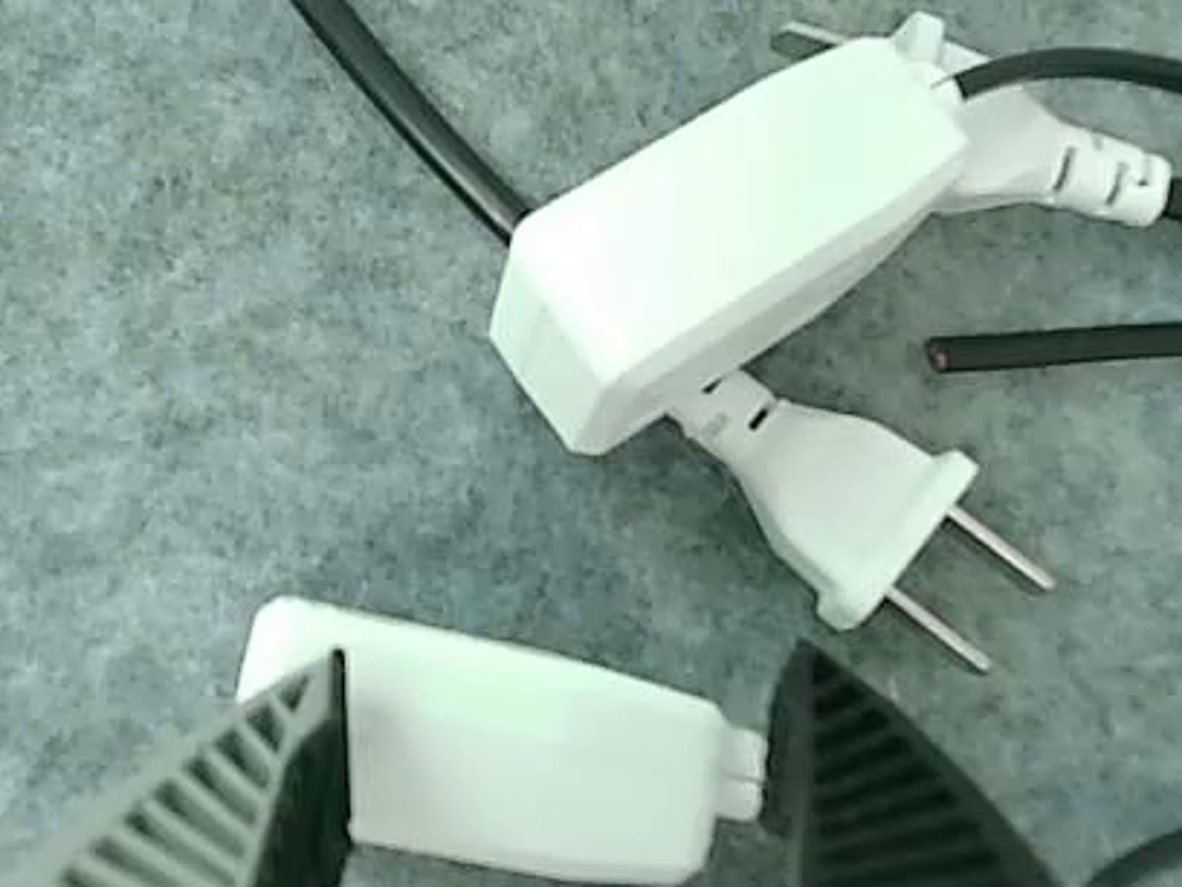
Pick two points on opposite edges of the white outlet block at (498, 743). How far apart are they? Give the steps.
True span: about 2.2 cm
Opposite edges: (473, 865), (520, 646)
Apparent span = sqrt((520 - 473)^2 + (865 - 646)^2) = 224 px
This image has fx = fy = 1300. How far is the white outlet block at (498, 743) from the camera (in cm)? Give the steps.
Depth = focal length * true span / apparent span = 1300 * 2.2 / 224 = 12.8 cm
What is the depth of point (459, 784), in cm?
12.9
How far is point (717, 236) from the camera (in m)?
0.14
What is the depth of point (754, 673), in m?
0.16
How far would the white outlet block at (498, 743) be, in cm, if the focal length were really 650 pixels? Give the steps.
Depth = focal length * true span / apparent span = 650 * 2.2 / 224 = 6.4 cm
